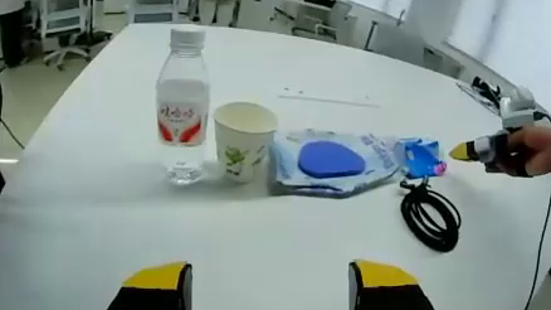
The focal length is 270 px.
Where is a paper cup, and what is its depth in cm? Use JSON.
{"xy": [244, 141], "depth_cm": 28.2}
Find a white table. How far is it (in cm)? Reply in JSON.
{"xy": [274, 238], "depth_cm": 27.2}
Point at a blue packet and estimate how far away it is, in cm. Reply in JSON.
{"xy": [419, 156], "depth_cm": 45.9}
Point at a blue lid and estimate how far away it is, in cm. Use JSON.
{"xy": [331, 160], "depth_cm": 38.3}
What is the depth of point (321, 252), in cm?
26.8
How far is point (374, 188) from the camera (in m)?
0.37
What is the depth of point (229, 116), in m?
0.30
